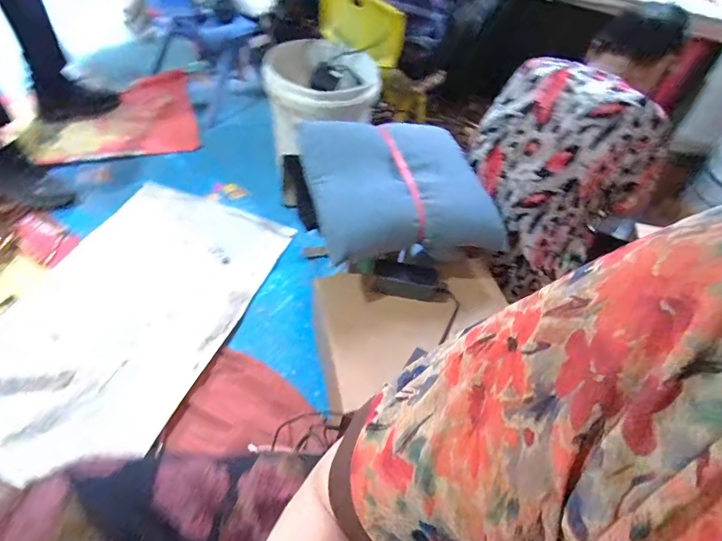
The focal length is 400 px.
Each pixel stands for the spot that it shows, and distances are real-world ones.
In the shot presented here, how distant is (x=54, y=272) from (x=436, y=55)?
1263 mm

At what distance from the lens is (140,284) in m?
1.032

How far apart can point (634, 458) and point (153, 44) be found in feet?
7.460

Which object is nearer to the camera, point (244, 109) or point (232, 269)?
point (232, 269)

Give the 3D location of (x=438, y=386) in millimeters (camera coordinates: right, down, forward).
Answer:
(38, 57, 197)

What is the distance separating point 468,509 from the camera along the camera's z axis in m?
0.169

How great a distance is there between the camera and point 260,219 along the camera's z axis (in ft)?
4.000

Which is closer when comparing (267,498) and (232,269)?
(267,498)

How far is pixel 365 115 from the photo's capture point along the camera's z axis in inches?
43.84

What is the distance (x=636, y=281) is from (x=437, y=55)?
4.515 feet

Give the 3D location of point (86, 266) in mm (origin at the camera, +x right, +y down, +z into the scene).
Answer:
(-708, -11, 1031)

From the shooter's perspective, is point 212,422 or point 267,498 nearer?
point 267,498

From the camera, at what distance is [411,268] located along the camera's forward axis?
33.19 inches

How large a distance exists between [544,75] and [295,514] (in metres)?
0.998

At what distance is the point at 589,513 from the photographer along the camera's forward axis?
0.128 m

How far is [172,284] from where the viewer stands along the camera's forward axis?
1.036 metres

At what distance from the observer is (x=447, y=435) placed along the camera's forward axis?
178 mm

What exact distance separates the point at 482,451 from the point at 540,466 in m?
0.024

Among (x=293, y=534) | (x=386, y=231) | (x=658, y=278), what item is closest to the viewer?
(x=658, y=278)

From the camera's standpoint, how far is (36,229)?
1.075 m

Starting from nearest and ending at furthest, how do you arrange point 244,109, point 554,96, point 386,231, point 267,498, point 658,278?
1. point 658,278
2. point 267,498
3. point 386,231
4. point 554,96
5. point 244,109

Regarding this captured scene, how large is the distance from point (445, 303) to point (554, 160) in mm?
386

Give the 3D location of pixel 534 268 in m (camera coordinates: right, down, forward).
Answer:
(0.425, -0.005, 0.978)
